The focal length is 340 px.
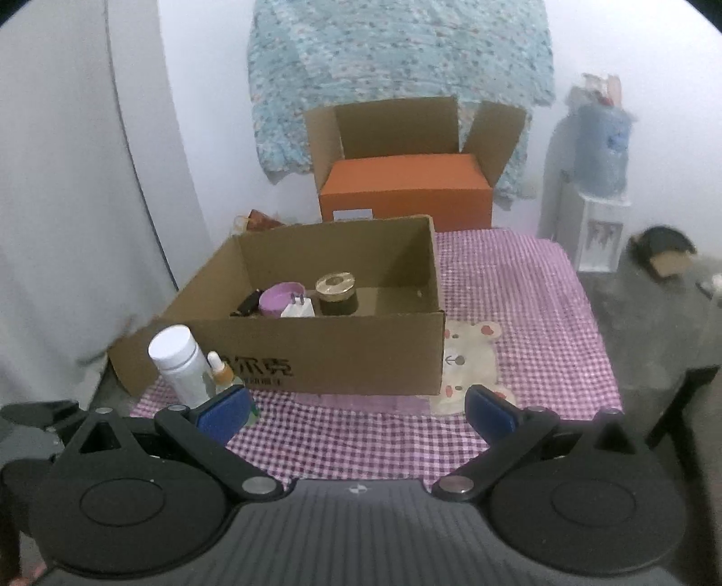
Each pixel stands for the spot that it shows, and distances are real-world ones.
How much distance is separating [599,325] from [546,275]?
787mm

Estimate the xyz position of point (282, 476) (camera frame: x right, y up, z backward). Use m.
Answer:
(-0.070, -0.152, -0.272)

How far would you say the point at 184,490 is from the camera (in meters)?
0.050

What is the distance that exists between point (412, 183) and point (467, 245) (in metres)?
0.261

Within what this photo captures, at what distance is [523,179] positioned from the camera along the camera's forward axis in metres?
1.254

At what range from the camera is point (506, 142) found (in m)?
0.643

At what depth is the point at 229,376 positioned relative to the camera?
290 millimetres

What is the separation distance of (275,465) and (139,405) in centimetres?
21.8

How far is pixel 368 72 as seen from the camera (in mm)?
1113

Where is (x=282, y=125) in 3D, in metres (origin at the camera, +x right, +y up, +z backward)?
(-0.339, 0.806, -1.306)

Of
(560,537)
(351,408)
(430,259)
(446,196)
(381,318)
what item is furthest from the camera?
(446,196)

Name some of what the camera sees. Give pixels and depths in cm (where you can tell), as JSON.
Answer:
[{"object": "gold lid", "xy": [335, 293], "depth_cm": 42.4}, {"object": "blue patterned fabric", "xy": [397, 68], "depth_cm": 108.5}, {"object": "water dispenser", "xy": [599, 203]}, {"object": "orange box", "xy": [406, 192], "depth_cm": 72.0}, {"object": "white plug adapter", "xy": [298, 309]}]

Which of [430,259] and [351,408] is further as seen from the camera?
[430,259]

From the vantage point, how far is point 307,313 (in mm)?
399

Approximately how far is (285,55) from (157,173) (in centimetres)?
72.6

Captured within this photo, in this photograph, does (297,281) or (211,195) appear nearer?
(297,281)

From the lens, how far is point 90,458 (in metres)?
0.051

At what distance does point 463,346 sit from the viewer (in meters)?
0.374
